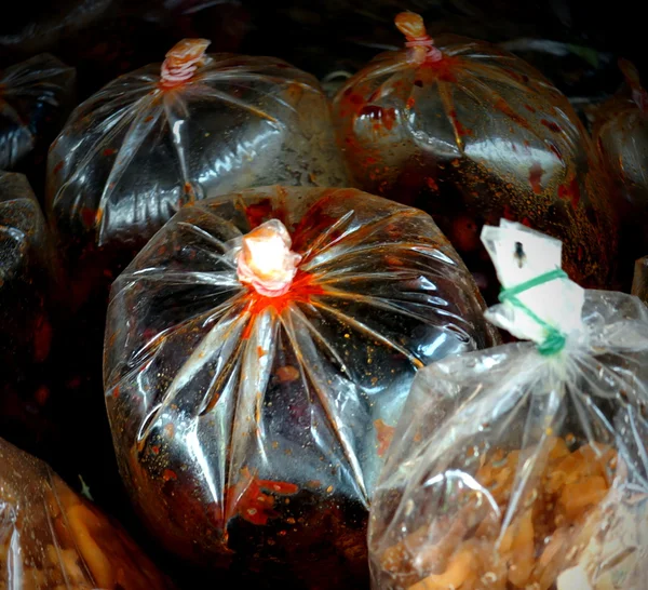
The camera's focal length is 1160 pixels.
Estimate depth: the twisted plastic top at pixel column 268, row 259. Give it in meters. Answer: ~0.437 m
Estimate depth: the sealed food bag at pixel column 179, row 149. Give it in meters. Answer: ~0.544 m
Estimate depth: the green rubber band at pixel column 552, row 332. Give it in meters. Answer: ~0.391 m
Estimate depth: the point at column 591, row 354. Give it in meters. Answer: ~0.401 m
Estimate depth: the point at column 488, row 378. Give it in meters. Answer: ~0.405 m
